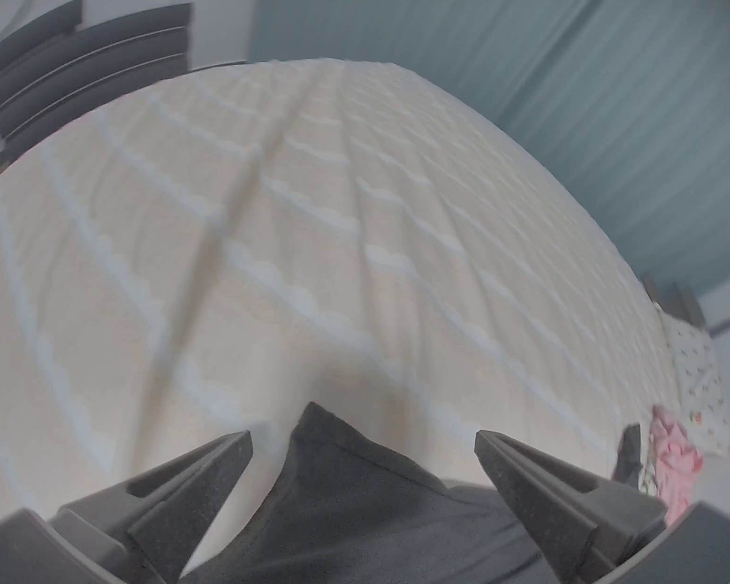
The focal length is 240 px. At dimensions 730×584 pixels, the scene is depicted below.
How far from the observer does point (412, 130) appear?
0.382m

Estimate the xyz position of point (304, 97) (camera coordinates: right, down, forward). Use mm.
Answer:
(-91, -305, 321)

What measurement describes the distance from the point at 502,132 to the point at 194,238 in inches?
41.46

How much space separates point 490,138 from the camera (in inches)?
23.50

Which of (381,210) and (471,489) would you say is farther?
(381,210)

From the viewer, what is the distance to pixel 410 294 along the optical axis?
187mm

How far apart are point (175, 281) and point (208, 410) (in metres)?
0.086

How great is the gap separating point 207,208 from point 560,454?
0.389m

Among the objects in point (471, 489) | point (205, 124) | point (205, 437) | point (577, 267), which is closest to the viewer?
point (205, 437)

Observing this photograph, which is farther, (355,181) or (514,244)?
(514,244)

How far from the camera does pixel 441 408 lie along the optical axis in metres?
0.152

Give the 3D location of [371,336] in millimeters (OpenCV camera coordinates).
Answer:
(4, 29, 159)

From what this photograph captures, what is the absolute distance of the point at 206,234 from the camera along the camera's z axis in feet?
0.515

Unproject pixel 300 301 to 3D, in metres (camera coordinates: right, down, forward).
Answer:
(-0.042, 0.006, 0.156)

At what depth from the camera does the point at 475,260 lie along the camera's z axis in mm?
248

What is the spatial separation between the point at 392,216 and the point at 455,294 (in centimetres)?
9.4

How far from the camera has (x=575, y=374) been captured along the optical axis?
230mm

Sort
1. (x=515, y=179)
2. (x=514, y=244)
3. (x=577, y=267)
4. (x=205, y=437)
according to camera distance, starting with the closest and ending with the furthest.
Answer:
(x=205, y=437), (x=514, y=244), (x=577, y=267), (x=515, y=179)

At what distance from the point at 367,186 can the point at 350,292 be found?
5.13 inches

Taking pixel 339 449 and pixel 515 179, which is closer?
pixel 339 449

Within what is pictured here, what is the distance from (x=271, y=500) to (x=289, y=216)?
193 millimetres

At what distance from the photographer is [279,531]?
0.078m

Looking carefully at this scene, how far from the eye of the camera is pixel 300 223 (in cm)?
18.9
